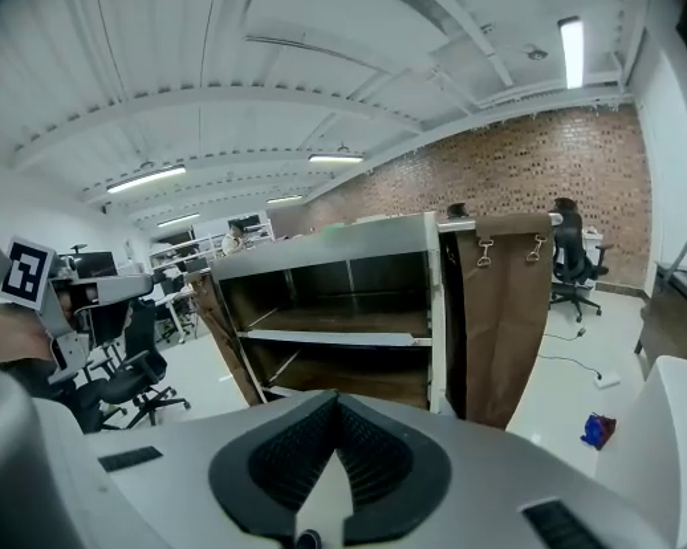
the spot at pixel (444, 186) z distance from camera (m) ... 3.33
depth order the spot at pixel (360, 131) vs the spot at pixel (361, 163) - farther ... spot at pixel (361, 163)
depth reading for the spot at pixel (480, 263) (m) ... 0.40
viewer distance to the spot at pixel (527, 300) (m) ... 0.38
